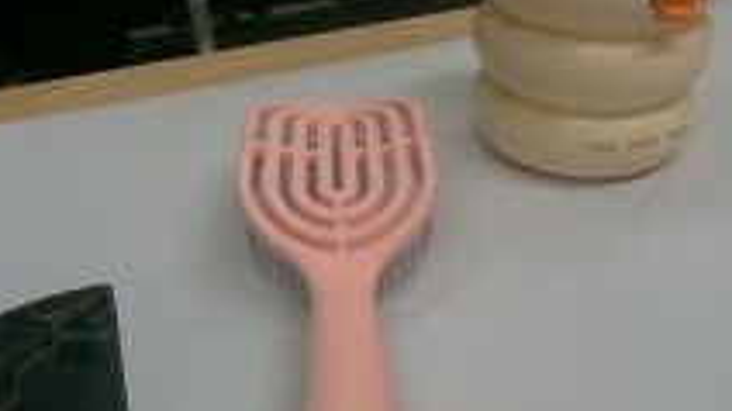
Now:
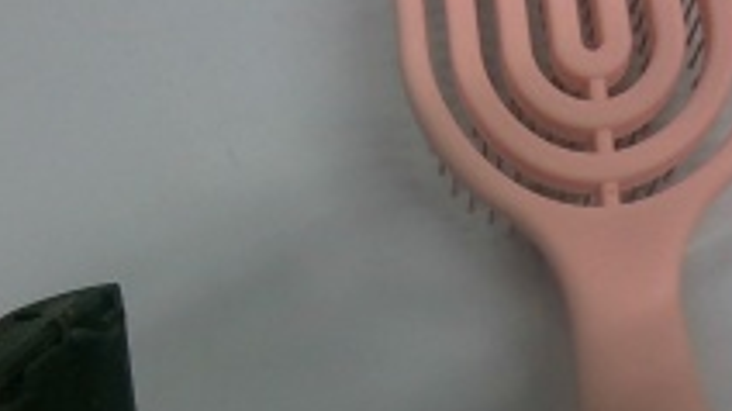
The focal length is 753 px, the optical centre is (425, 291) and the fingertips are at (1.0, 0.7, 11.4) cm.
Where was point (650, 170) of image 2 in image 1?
[362, 237]
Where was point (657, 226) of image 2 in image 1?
[363, 260]
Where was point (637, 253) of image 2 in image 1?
[351, 270]
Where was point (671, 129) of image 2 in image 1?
[373, 220]
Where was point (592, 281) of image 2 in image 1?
[325, 281]
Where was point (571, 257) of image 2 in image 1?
[316, 272]
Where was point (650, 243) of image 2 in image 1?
[359, 266]
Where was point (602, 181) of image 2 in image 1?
[336, 240]
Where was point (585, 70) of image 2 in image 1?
[332, 197]
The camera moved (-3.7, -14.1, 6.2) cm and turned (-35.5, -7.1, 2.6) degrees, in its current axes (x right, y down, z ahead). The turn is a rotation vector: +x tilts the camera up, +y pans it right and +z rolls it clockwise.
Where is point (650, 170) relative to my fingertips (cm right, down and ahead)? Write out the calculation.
In image 1: (362, 237)
Lens distortion: small
Without the rotation = (362, 237) rotated by (35.5, 7.1, -2.6) degrees = (438, -329)
Shift in y = -329 - 170 = -499 px
Pixels from centre = -329 - 291 = -620 px
Depth = (focal length * move down - pixels from centre * move ahead) / shift = (753 * (-14.1) - (-620) * 6.2) / (-499) = (-10617.3 - (-3844)) / (-499) = -6773.3 / (-499) = 13.6 cm
Right of the camera = (x - centre x) * depth / focal length = (650 - 425) * 13.6 / 753 = 4.1 cm
Down from the camera = (y - centre y) * depth / focal length = (170 - 291) * 13.6 / 753 = -2.2 cm
From the fingertips = (right, down, depth) - fingertips = (4.1, -2.2, 13.6) - (1.0, 0.7, 11.4) = (3.1, -2.9, 2.2) cm
Between the fingers? no
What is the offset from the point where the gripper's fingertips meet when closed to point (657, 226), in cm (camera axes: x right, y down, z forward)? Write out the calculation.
In image 1: (363, 260)
Lens distortion: small
Without the rotation = (363, 260) rotated by (35.5, 7.1, -2.6) degrees = (441, -292)
Shift in y = -292 - 226 = -518 px
Pixels from centre = -292 - 291 = -583 px
Depth = (focal length * move down - pixels from centre * move ahead) / shift = (753 * (-14.1) - (-583) * 6.2) / (-518) = (-10617.3 - (-3614.6)) / (-518) = -7002.7 / (-518) = 13.5 cm
Right of the camera = (x - centre x) * depth / focal length = (657 - 425) * 13.5 / 753 = 4.2 cm
Down from the camera = (y - centre y) * depth / focal length = (226 - 291) * 13.5 / 753 = -1.2 cm
From the fingertips = (right, down, depth) - fingertips = (4.2, -1.2, 13.5) - (1.0, 0.7, 11.4) = (3.2, -1.9, 2.1) cm
Between the fingers? no
